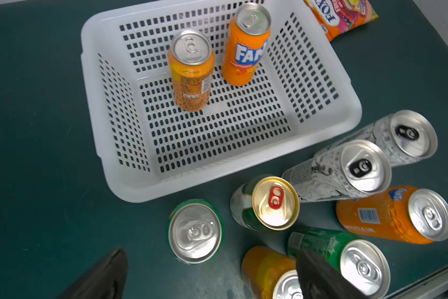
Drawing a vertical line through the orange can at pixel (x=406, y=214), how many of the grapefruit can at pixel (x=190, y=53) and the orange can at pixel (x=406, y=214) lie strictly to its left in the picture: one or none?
one
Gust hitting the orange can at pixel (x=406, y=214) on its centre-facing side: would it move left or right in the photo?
right
